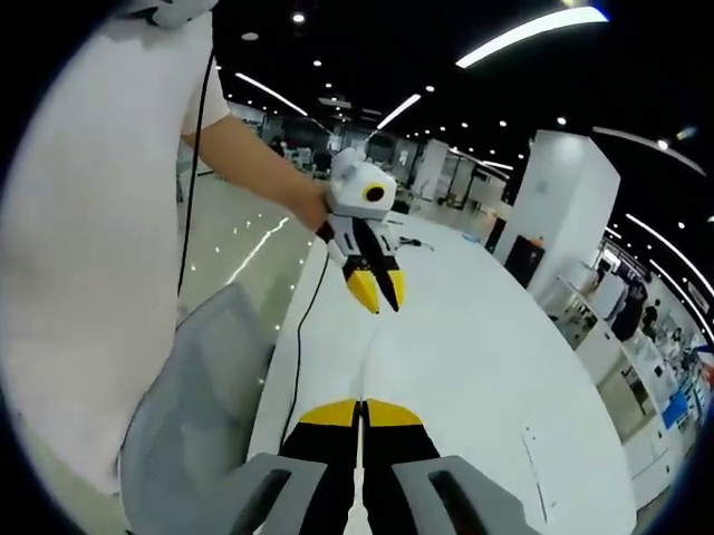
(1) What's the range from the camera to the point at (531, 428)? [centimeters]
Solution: approx. 38.5 centimeters
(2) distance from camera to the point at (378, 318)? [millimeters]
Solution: approx. 626 millimeters
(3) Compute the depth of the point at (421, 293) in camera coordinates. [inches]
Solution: approx. 31.0 inches
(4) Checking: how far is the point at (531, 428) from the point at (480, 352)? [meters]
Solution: approx. 0.277 meters
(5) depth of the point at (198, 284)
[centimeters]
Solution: approx. 193.5 centimeters
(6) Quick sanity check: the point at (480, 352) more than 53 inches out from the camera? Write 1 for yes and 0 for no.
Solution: 0
